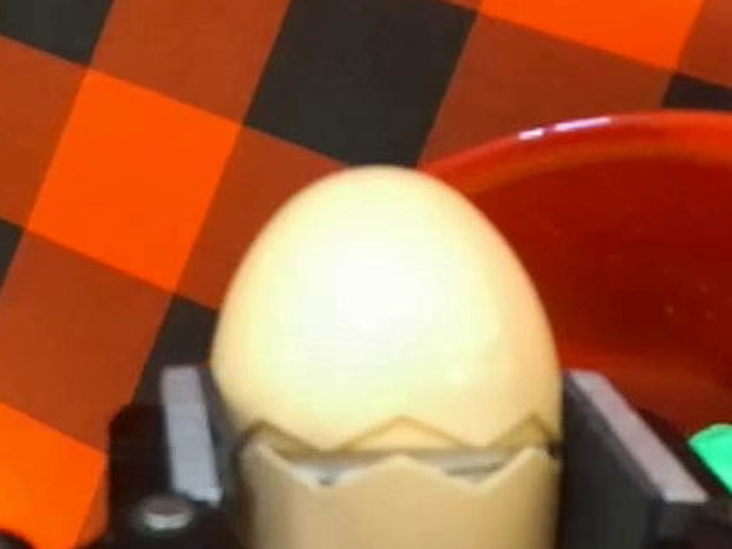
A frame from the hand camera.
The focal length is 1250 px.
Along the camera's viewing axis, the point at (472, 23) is 11.2 in out.
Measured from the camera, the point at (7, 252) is 11.8 in away.
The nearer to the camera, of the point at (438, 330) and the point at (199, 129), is the point at (438, 330).
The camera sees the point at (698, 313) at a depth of 10.1 in.
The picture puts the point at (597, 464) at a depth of 6.1 in.
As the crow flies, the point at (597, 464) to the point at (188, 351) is 5.9 in.
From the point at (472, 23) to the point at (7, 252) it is 4.8 in.
